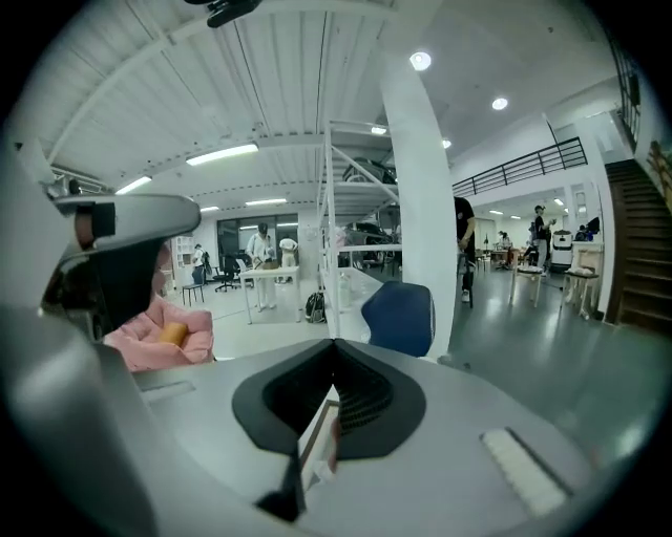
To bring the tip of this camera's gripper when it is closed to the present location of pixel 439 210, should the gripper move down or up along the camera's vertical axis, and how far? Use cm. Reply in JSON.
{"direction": "up", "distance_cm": 35.5}

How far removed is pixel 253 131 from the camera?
1875 millimetres

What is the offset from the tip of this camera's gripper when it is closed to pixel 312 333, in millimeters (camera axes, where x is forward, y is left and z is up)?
(1830, 320, -842)

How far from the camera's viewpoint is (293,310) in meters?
2.687

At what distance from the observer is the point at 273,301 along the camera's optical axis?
2.943 m

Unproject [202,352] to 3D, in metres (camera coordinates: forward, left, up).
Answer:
(0.779, 0.899, -0.593)

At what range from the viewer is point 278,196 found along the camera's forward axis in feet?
15.413

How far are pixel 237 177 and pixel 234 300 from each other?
3.025 metres

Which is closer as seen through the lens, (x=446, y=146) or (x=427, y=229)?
(x=427, y=229)

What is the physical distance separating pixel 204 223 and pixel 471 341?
7.570 metres

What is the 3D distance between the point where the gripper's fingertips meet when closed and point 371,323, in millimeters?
835

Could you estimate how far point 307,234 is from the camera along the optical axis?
5666mm

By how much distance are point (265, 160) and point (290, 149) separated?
68.4 centimetres

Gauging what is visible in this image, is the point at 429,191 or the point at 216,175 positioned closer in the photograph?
the point at 429,191

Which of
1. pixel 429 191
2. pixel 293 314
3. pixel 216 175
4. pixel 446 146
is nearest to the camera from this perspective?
pixel 429 191

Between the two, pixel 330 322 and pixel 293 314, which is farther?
pixel 293 314

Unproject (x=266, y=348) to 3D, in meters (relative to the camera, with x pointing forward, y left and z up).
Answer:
(1.588, 0.813, -0.967)

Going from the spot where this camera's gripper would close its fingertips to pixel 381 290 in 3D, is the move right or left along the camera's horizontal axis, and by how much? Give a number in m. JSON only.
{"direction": "right", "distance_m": 0.269}

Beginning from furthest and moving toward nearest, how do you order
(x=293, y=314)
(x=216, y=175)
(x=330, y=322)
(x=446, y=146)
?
(x=446, y=146), (x=216, y=175), (x=293, y=314), (x=330, y=322)

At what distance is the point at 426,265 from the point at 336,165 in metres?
1.325

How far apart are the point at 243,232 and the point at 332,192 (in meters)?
5.555

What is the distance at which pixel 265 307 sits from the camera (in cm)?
286.4

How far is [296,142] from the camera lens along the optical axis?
2152 millimetres

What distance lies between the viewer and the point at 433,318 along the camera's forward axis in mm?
619

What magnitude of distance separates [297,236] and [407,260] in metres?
5.183

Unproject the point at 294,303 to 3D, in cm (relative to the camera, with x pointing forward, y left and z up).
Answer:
(307.3, 86.8, -80.1)

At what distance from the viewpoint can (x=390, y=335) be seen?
73.7 cm
